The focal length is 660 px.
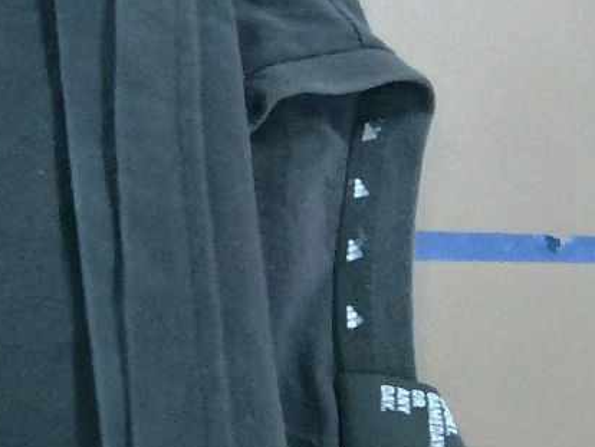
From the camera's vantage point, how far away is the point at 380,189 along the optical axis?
20.0 centimetres

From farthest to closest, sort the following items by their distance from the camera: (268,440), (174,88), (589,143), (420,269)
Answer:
(589,143) → (420,269) → (174,88) → (268,440)

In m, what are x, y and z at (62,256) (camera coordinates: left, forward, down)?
(0.056, 0.156, 0.008)

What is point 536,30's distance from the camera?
0.880ft

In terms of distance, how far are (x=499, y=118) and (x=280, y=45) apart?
0.313ft

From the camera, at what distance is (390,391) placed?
6.80 inches

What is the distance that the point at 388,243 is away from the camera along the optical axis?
192 mm

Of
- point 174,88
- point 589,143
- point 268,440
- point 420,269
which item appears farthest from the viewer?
point 589,143

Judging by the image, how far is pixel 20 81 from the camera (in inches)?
6.60

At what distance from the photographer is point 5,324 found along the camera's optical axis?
0.146 metres

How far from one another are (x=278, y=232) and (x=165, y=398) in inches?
2.03

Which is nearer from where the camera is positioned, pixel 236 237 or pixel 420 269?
pixel 236 237

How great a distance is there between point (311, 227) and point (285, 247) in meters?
0.011

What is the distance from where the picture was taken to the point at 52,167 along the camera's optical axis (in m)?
0.163

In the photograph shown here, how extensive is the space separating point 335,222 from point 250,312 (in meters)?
0.040

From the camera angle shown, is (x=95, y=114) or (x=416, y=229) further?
(x=416, y=229)

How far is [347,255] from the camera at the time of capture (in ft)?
0.597

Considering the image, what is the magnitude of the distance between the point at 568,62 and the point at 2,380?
0.235 m

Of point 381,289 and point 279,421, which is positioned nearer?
point 279,421

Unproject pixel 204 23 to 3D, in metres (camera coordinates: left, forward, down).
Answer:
(0.025, 0.183, -0.054)

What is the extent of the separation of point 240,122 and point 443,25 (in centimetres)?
11.1

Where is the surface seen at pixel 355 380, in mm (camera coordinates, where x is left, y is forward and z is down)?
(-15, 170, 40)

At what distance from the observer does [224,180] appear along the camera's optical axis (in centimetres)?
17.0
